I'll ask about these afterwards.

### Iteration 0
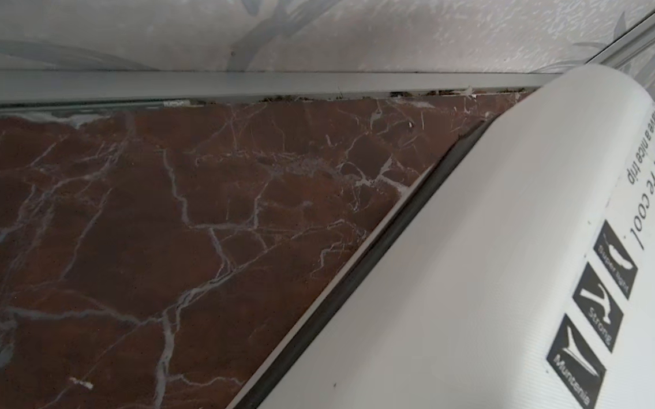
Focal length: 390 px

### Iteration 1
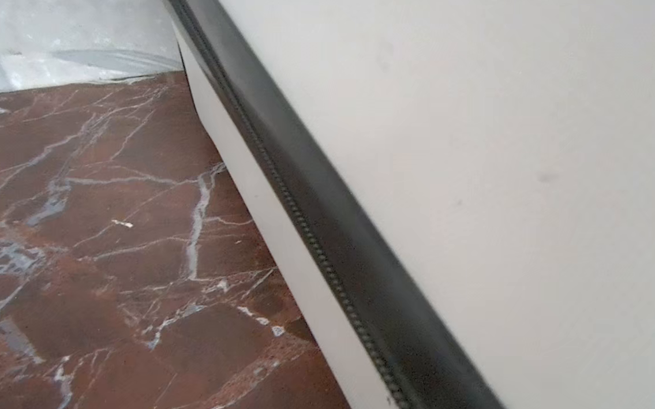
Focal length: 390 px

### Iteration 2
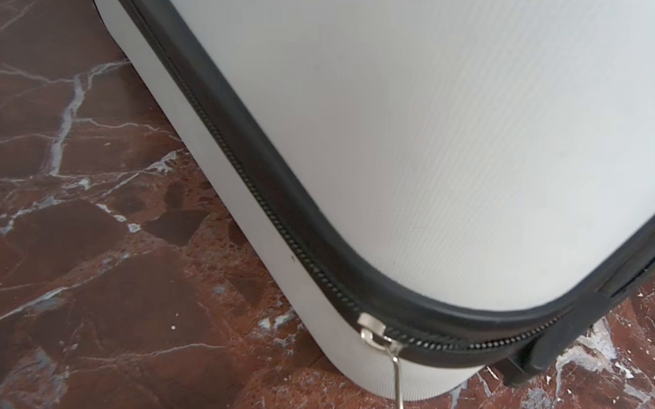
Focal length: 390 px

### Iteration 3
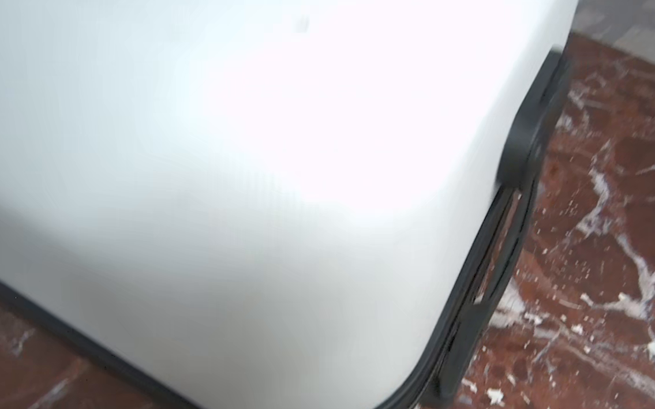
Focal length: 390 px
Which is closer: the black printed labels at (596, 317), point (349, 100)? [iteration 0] the black printed labels at (596, 317)
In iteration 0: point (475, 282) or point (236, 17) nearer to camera point (475, 282)
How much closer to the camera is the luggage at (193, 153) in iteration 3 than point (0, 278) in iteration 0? 17.5 cm
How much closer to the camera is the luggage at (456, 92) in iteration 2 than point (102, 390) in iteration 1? 11.7 cm
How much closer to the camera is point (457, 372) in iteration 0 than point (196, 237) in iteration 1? 13.2 cm
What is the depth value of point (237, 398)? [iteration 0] 25.2 cm
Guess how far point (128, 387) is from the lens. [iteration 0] 25.2 cm
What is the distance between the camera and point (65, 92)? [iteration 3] 8.9 cm
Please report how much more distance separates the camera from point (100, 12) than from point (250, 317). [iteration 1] 17.3 cm
